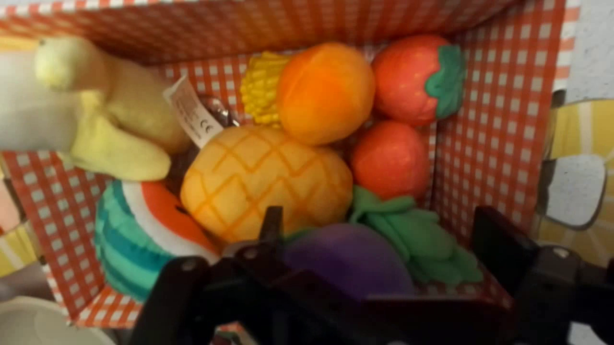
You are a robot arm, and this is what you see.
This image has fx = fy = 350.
Along the camera's viewing axis, point (551, 280) is 94 millimeters out.
Of point (34, 143) and point (201, 143), nearest the camera position is point (34, 143).
Point (37, 160) has a depth from the camera of 197 millimeters.
Of point (227, 52) and point (490, 85), the one sitting further away is point (227, 52).
